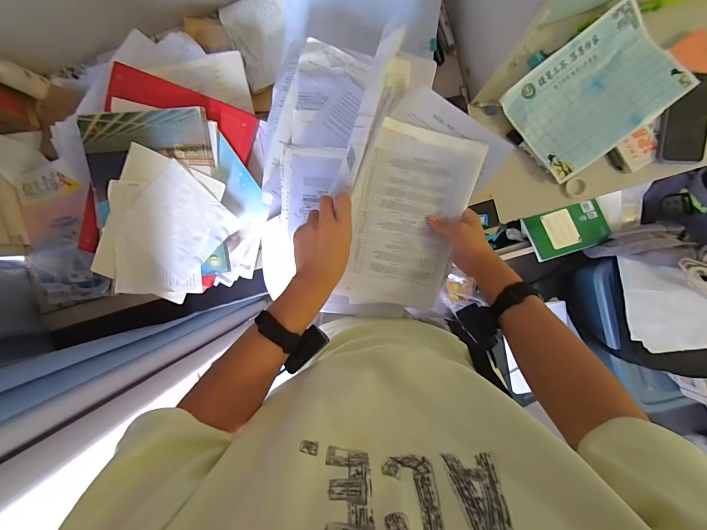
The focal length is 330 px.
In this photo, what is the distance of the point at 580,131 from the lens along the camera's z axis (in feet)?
2.07

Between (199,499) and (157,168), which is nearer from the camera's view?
(199,499)

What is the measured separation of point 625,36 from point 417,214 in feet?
1.68

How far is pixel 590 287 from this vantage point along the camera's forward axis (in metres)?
1.18

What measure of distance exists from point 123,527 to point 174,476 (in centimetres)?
4.7

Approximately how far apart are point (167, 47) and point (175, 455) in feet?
2.23

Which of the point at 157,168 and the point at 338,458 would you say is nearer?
the point at 338,458

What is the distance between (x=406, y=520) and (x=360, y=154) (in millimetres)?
411

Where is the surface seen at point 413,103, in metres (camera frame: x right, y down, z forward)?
(0.101, -0.269, 0.555)

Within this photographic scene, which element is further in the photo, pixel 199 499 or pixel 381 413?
pixel 381 413

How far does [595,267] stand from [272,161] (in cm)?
115.1

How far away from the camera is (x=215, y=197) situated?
2.022 feet

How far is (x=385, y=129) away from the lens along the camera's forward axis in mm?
543

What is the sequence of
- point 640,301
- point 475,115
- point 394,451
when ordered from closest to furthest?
point 394,451
point 475,115
point 640,301

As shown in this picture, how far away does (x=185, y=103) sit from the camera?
61.0 centimetres

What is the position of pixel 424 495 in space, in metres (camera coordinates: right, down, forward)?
(0.056, 0.182, 0.263)

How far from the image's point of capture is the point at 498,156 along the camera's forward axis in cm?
52.2

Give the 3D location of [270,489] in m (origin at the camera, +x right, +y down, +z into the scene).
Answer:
(-0.061, 0.166, 0.247)

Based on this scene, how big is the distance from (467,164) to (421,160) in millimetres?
74

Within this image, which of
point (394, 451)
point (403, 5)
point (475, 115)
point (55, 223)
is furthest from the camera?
point (55, 223)

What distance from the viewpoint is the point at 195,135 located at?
0.59 metres

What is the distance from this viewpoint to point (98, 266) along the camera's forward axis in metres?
0.62

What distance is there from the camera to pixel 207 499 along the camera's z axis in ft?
0.83
